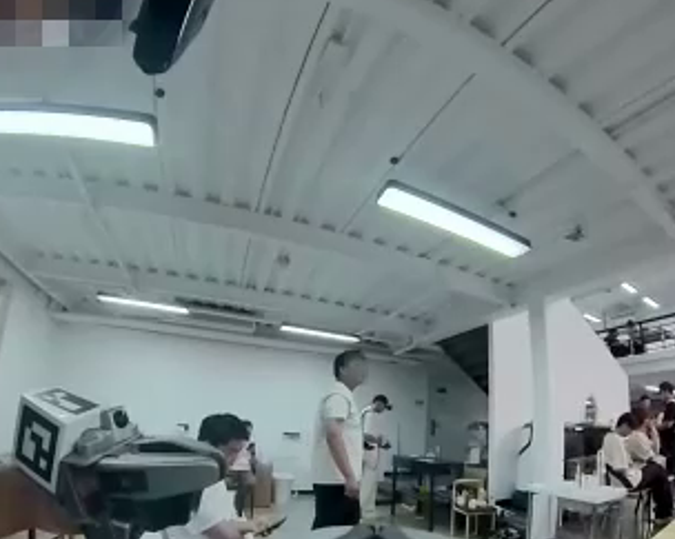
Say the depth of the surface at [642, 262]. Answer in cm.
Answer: I'd say 211.7cm.
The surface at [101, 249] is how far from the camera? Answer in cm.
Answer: It's roughly 342.0cm from the lens.
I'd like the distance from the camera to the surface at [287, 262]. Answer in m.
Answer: About 3.585m from the camera.
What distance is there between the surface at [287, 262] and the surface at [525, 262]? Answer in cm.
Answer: About 239.1cm, straight-line.
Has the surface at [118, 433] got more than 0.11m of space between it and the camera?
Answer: yes
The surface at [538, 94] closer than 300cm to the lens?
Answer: yes
